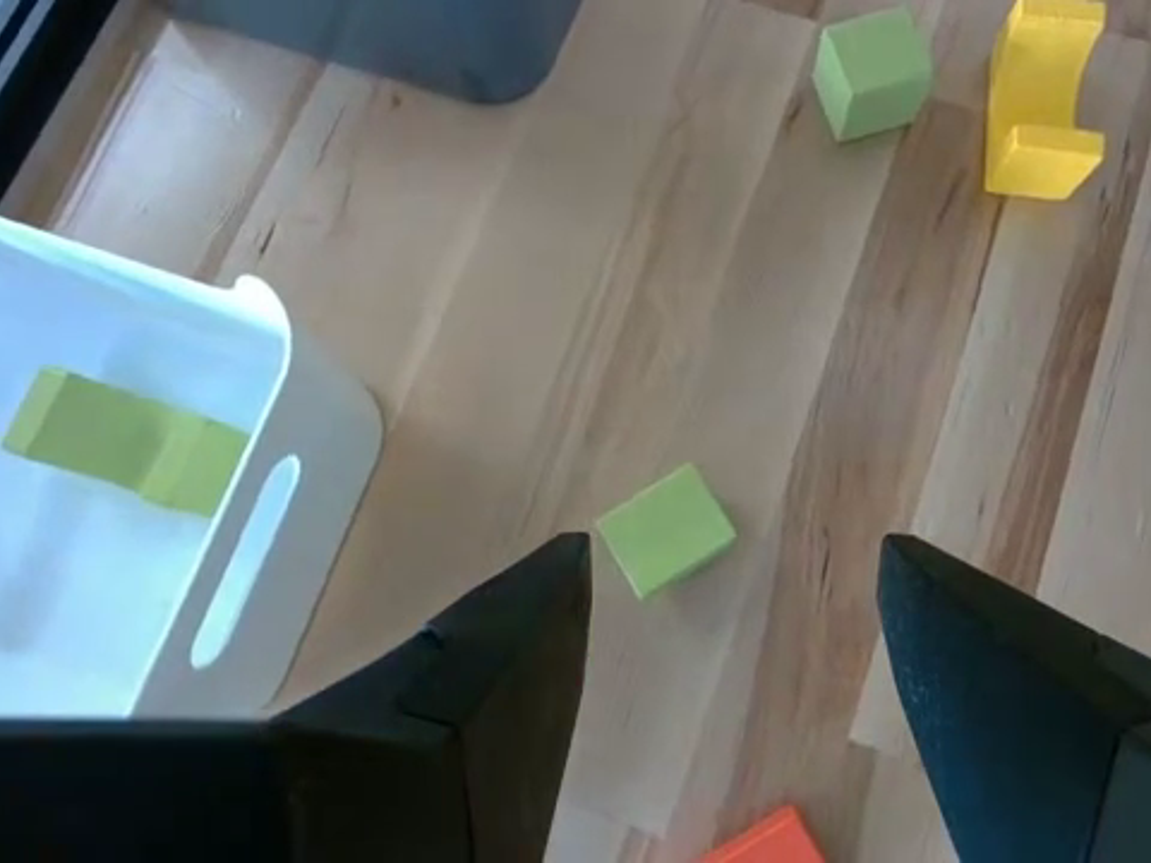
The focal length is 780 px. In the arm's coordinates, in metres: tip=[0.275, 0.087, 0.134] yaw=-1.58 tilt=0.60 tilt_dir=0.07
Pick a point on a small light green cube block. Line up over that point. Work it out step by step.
Small light green cube block: pixel (670, 528)
Going straight down, the gripper lands at: (734, 610)
Error right in the picture ≈ -0.020 m
Error up in the picture ≈ 0.025 m
Picture right, in the arm's axes = (cos(yaw), sin(yaw)) = (cos(-1.58), sin(-1.58)) = (-0.009, -1.000)
Picture up, in the arm's axes = (-sin(yaw), cos(yaw)) = (1.000, -0.009)
Move = error right * picture right + error up * picture up = -0.020 * (-0.009, -1.000) + 0.025 * (1.000, -0.009) = (0.025, 0.020) m
Target = tip + move = (0.275, 0.087) + (0.025, 0.020) = (0.300, 0.107) m
Length of the move = sqrt(0.025^2 + 0.020^2) = 0.032 m
Lined up to begin with (within 0.02 m)? 0.032 >= 0.02, so no
